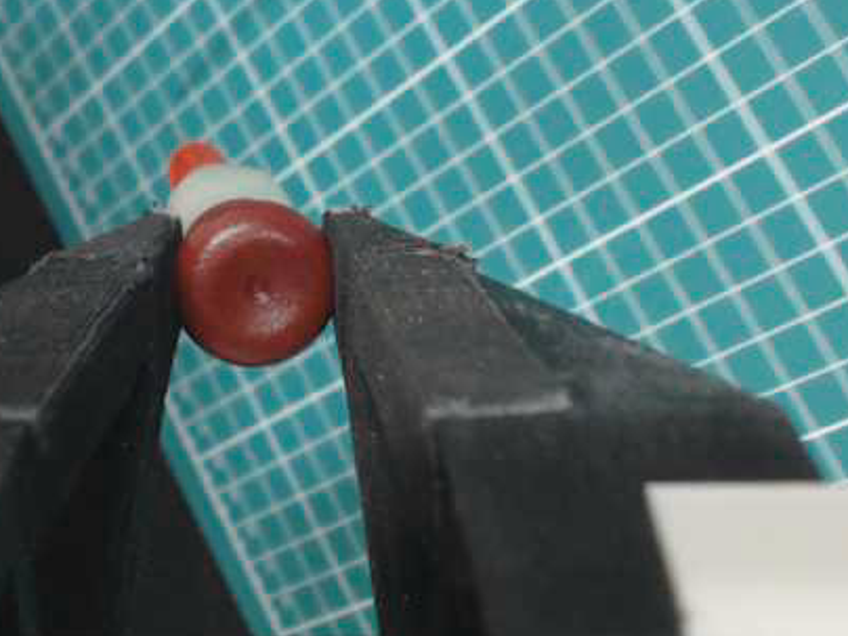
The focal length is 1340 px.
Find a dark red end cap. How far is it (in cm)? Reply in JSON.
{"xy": [255, 263], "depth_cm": 14.8}
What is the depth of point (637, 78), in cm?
25.5
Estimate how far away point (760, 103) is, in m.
0.240
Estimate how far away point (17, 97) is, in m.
0.376
